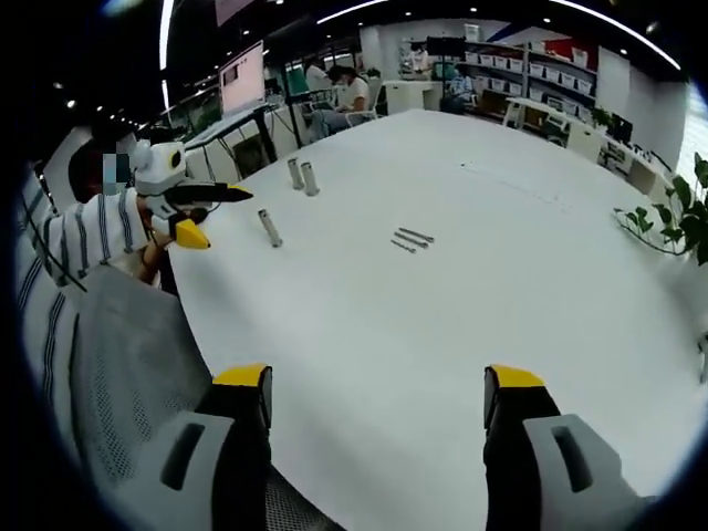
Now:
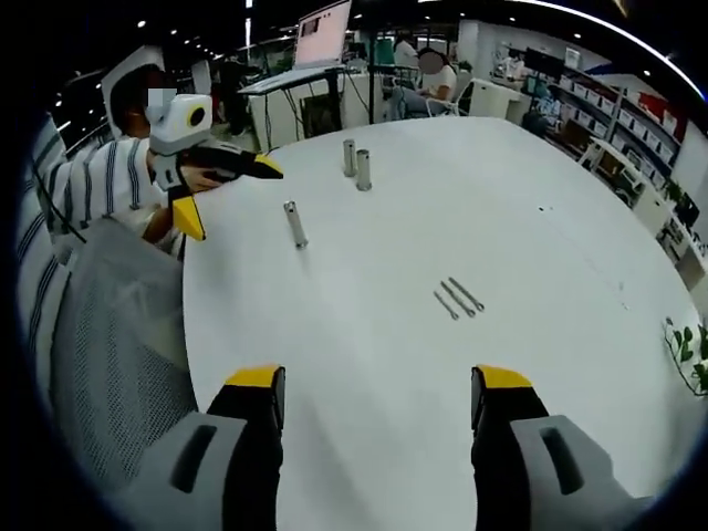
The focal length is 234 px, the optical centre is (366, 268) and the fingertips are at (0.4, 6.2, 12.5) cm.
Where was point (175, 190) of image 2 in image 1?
[175, 217]
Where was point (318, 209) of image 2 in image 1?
[282, 216]
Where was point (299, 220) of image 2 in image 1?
[271, 224]
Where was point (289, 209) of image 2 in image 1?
[262, 215]
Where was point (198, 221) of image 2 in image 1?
[202, 234]
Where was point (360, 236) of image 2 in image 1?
[320, 225]
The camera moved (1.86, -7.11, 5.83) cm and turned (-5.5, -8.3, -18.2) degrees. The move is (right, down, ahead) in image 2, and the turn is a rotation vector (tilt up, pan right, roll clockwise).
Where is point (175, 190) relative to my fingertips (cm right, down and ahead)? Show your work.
Same point in image 1: (175, 217)
Lens distortion: too large to triangulate
Estimated depth: about 15.4 cm
Right of the camera: about -17.7 cm
Down from the camera: about -7.2 cm
From the fingertips = (right, down, depth) - fingertips = (-17.7, -7.2, 15.4) - (0.4, 6.2, 12.5) = (-18.1, -13.4, 2.9) cm
Would closing now pinch that exact spot? no
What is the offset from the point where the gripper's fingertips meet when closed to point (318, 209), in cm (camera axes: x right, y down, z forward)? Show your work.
Same point in image 1: (282, 216)
Lens distortion: too large to triangulate
Estimated depth: about 33.0 cm
Right of the camera: about -7.1 cm
Down from the camera: about -8.5 cm
From the fingertips = (right, down, depth) - fingertips = (-7.1, -8.5, 33.0) - (0.4, 6.2, 12.5) = (-7.5, -14.7, 20.5) cm
Would closing now pinch that exact spot? no
